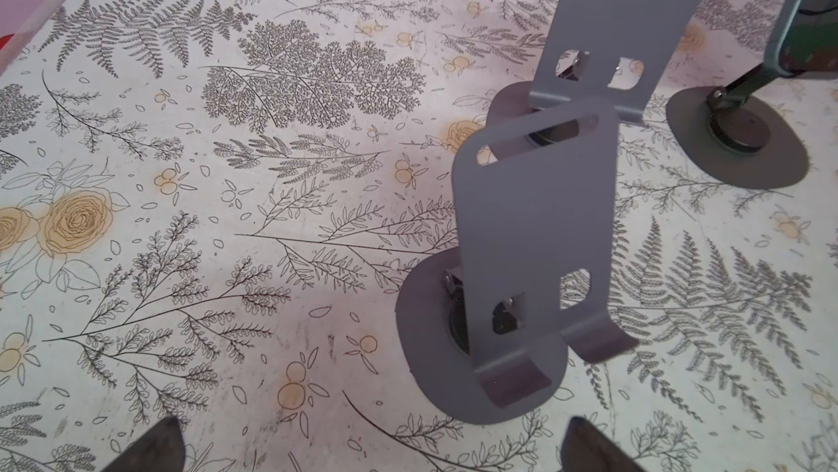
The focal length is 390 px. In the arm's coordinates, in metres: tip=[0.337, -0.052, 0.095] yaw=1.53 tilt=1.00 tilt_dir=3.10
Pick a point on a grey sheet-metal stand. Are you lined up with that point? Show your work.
Grey sheet-metal stand: pixel (488, 331)
Going straight down, the gripper lands at: (369, 451)
Gap right in the image ≈ 0.040 m
Gap up in the image ≈ 0.033 m
Image right, in the arm's axes = (cos(yaw), sin(yaw)) = (cos(1.53), sin(1.53)) = (0.041, 0.999)
Image up, in the arm's axes = (-sin(yaw), cos(yaw)) = (-0.999, 0.041)
Move = gap right × image right + gap up × image up = 0.040 × (0.041, 0.999) + 0.033 × (-0.999, 0.041) = (-0.031, 0.041) m
New position = tip + move = (0.337, -0.052) + (-0.031, 0.041) = (0.306, -0.011) m
Length of the move = √((-0.031)² + 0.041²) = 0.051 m
Lined up (within 0.02 m)? 0.051 ≥ 0.02, so no
